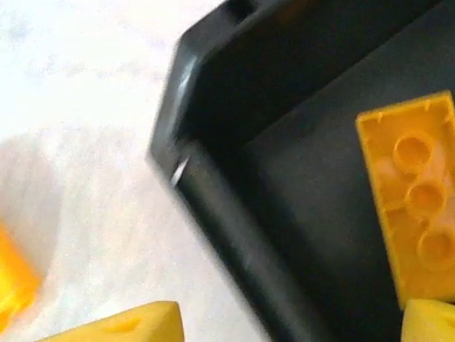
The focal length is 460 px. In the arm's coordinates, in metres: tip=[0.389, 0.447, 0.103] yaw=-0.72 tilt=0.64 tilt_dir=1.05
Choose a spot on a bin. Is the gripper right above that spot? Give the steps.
Bin: at (313, 168)
Where the gripper would land: (313, 293)
Gap right in the image: about -0.003 m
Gap up in the image: about 0.043 m
Image right, in the arm's axes = (cos(yaw), sin(yaw)) = (cos(-0.72), sin(-0.72)) = (0.752, -0.659)
Image up, in the arm's axes = (-sin(yaw), cos(yaw)) = (0.659, 0.752)
Move = gap right * image right + gap up * image up = -0.003 * (0.752, -0.659) + 0.043 * (0.659, 0.752) = (0.026, 0.034) m
New position = tip + move = (0.389, 0.447) + (0.026, 0.034) = (0.415, 0.481) m
Length of the move = sqrt(0.026^2 + 0.034^2) = 0.043 m
Lined up (within 0.02 m)? 0.043 >= 0.02, so no
